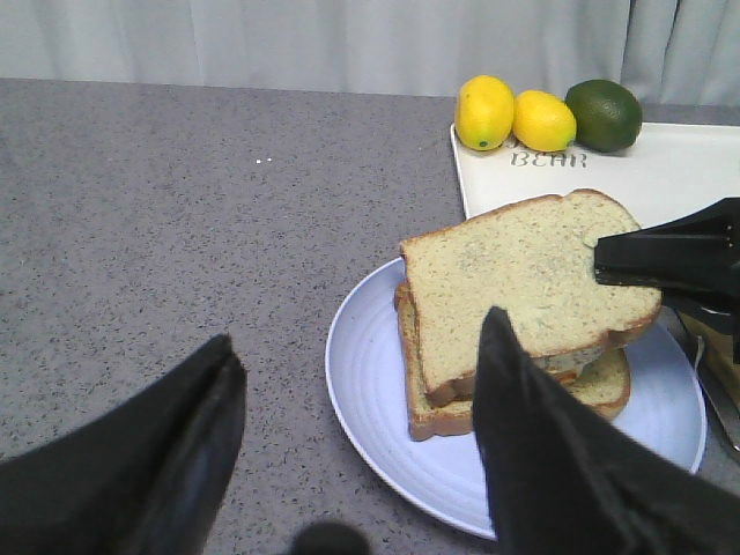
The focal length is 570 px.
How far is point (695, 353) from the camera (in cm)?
39.5
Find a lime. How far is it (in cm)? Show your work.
Location: (607, 110)
Edge pixels: (596, 80), (616, 151)
Apparent size = sqrt((616 - 596)^2 + (151 - 80)^2) = 74 px
True size ≈ 7.6 cm
Distance = focal length * true size / apparent size = 570 * 7.6 / 74 = 58.5 cm
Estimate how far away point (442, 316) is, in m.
0.350
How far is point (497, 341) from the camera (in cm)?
11.2
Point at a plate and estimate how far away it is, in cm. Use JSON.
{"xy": [435, 473], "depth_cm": 32.2}
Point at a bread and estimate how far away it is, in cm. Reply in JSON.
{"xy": [520, 257], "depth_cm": 35.1}
